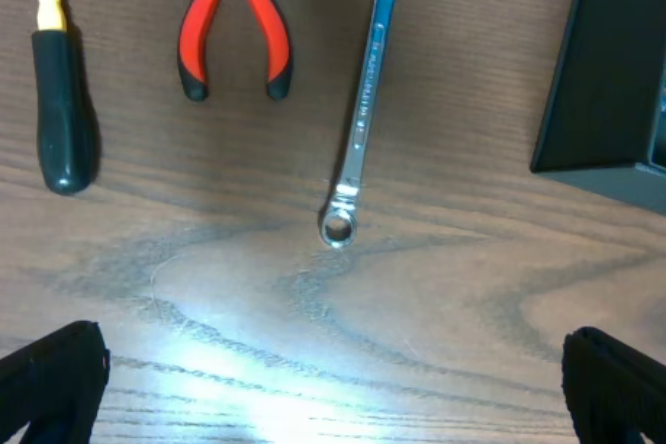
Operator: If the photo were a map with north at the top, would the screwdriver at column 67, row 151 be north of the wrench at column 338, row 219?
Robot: Yes
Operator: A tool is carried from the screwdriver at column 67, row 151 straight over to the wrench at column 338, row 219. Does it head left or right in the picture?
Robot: Right
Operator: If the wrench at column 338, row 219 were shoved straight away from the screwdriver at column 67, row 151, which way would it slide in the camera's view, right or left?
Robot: Right
